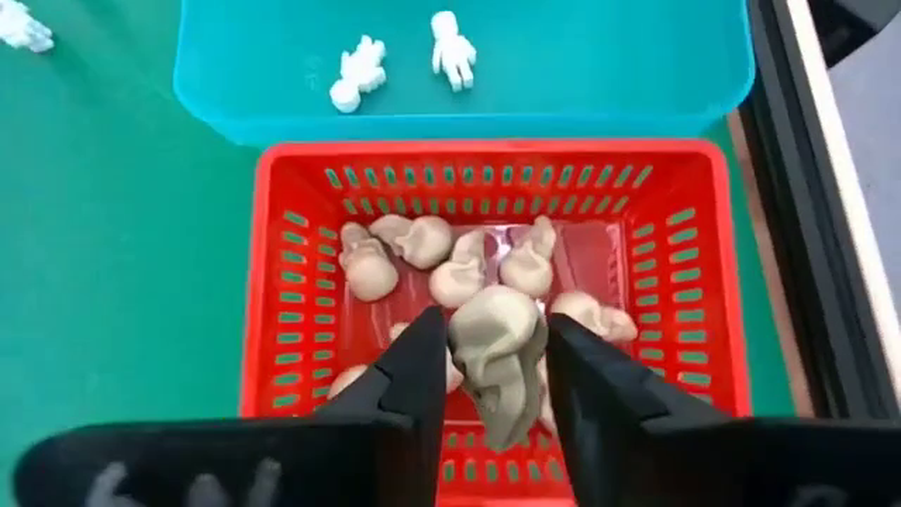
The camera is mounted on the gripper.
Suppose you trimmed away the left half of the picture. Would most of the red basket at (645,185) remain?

yes

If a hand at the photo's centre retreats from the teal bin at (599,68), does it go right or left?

left

